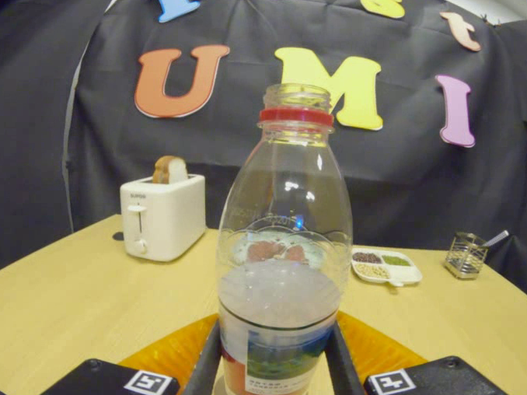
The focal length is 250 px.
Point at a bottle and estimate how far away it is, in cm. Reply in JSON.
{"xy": [284, 246], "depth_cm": 8.9}
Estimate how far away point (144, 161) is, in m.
0.740
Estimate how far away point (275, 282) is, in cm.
9.1
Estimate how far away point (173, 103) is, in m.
0.700
